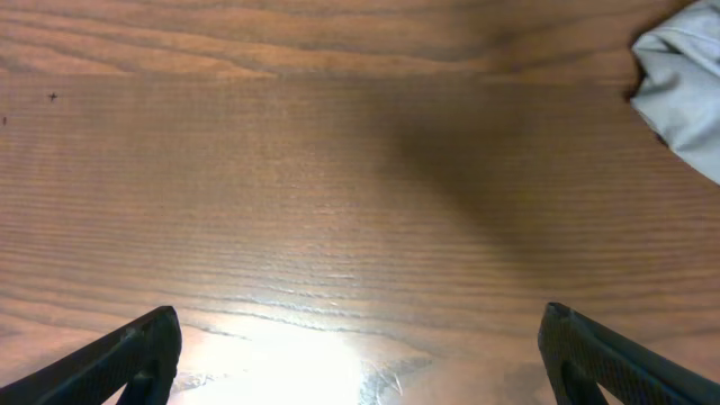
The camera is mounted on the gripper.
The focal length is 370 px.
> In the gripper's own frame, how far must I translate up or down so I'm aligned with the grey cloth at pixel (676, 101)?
3.6 centimeters up
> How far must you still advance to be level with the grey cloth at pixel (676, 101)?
14.8 centimeters
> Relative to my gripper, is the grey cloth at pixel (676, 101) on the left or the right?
right
